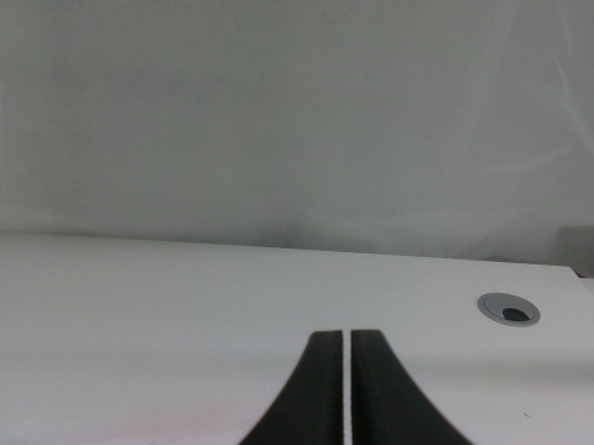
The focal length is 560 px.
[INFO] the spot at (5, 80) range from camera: 534 mm
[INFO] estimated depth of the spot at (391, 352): 103 mm
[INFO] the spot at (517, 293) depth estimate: 555 mm
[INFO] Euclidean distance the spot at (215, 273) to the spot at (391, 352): 450 mm
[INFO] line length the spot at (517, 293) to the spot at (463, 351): 141 mm
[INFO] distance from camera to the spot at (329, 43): 541 mm
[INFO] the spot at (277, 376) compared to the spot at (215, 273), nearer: The spot at (277, 376)
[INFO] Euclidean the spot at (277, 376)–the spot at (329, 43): 318 mm
